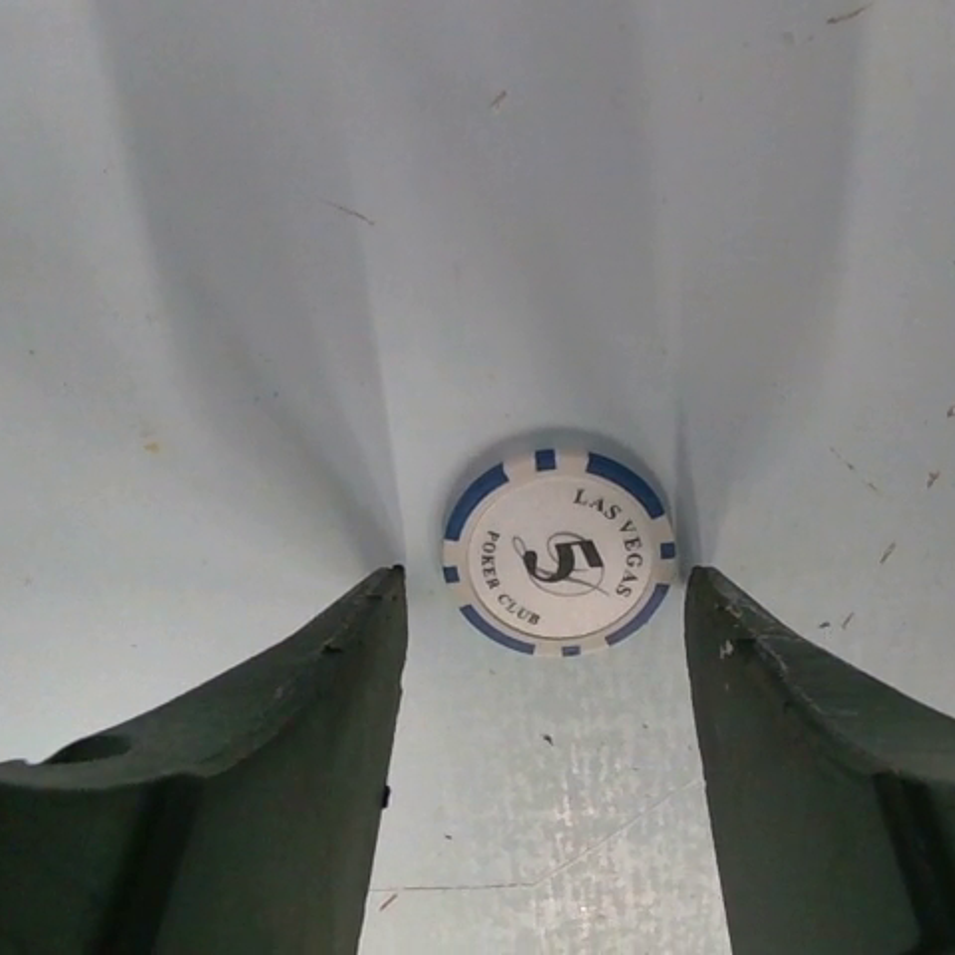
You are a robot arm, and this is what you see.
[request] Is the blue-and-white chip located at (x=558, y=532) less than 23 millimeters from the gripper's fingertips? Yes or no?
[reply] yes
